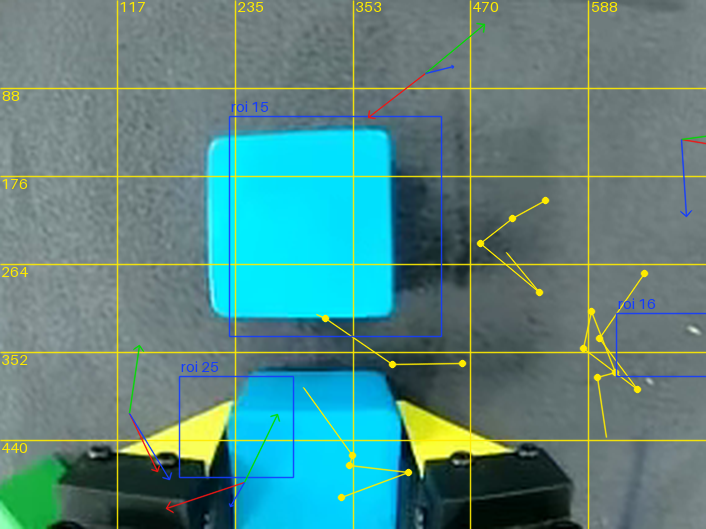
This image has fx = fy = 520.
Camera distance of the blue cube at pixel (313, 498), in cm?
8.4 centimeters
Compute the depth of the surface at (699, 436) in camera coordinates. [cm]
10.7 centimeters
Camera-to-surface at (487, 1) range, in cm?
10.6 centimeters
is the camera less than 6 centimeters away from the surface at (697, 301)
No
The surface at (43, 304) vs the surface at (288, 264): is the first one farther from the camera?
Yes
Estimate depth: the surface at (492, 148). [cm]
10.8 centimeters
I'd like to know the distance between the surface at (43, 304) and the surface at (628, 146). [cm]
14.9 centimeters
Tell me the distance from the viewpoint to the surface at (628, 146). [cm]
10.6 centimeters
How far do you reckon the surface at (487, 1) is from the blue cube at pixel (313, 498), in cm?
11.0 centimeters
